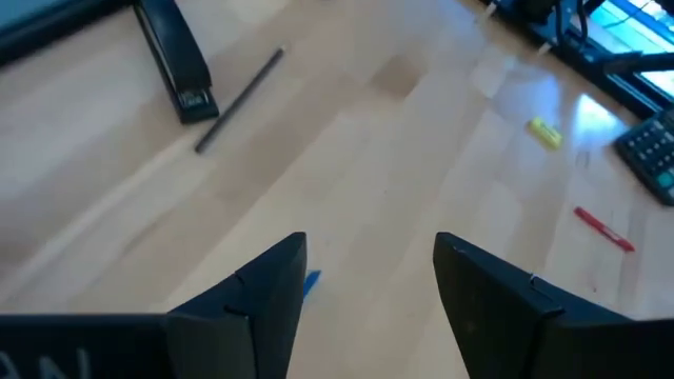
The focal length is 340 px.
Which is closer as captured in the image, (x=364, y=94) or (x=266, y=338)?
(x=266, y=338)

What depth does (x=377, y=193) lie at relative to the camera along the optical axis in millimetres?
351

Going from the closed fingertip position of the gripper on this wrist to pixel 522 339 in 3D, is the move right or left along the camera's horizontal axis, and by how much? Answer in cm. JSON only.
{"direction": "right", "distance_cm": 2.3}

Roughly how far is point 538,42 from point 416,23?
224 millimetres

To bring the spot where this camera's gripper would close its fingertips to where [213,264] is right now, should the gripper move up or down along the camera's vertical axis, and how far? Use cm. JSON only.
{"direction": "down", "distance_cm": 4.0}

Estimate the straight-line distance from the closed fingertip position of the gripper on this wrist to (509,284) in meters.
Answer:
0.047

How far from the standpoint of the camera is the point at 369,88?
1.337 ft

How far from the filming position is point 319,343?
0.278 meters

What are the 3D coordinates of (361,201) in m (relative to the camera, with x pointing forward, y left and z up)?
(0.343, -0.022, -0.009)

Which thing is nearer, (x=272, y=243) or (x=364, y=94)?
(x=272, y=243)

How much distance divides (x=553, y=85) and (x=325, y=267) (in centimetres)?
46.4

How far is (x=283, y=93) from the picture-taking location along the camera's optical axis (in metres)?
0.369

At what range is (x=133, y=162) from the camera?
0.294m

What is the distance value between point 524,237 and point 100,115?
447mm

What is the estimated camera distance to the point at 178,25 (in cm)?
30.2

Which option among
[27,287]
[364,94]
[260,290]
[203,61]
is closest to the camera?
[260,290]

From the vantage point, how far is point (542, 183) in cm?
42.6

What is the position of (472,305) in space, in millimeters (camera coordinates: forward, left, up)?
(80, -31, -26)

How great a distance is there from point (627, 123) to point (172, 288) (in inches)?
26.50

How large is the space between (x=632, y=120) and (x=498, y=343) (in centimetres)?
66.4

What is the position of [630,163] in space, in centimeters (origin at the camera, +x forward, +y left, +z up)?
(48.6, -41.8, 4.2)

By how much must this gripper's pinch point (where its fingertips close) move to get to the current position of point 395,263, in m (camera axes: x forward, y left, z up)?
(0.216, -0.043, -0.048)

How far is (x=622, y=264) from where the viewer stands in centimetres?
41.0

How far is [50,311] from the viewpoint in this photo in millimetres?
236

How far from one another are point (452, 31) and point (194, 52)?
14.96 inches

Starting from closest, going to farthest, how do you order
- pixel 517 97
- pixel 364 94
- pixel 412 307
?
pixel 412 307 → pixel 364 94 → pixel 517 97
